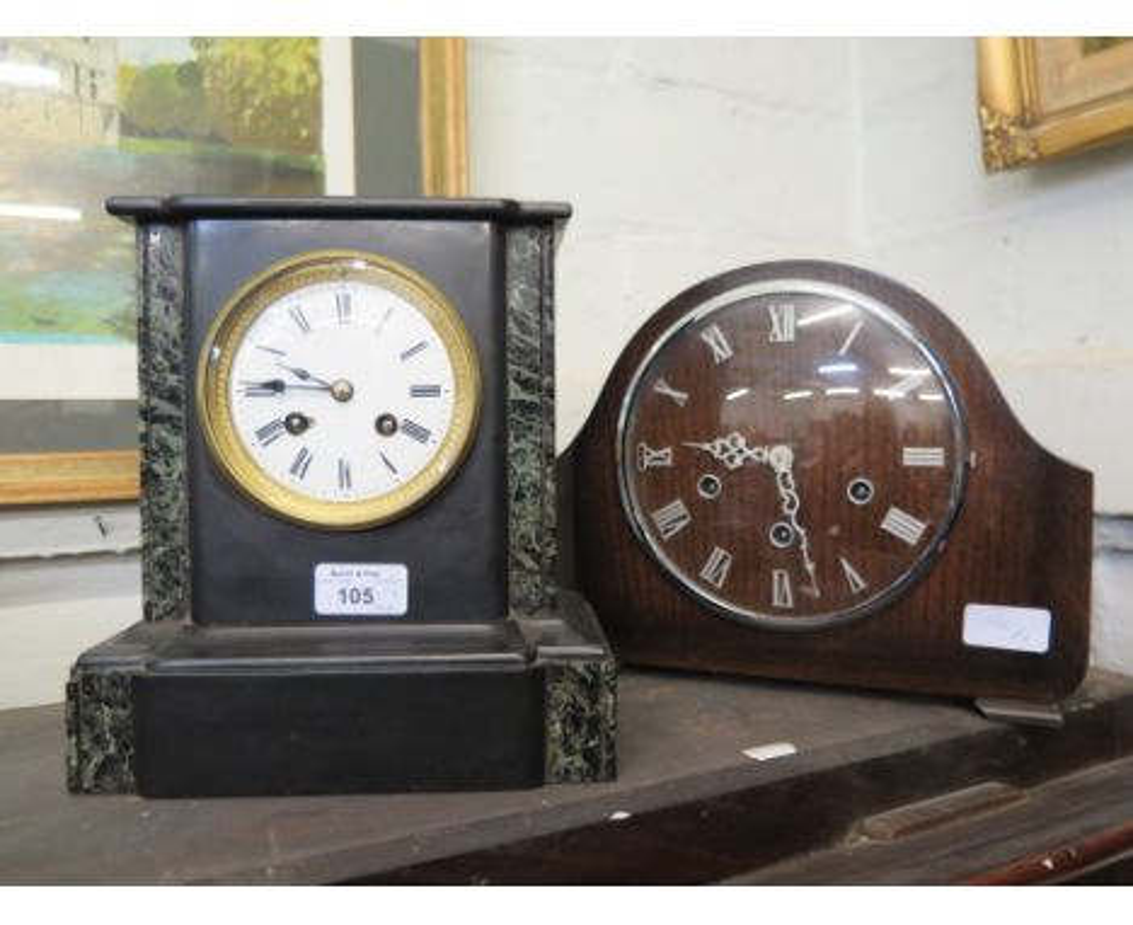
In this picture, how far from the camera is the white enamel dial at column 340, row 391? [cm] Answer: 58.3
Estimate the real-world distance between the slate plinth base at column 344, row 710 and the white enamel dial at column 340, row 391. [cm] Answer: 14.8
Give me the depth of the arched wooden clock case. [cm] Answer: 64.7
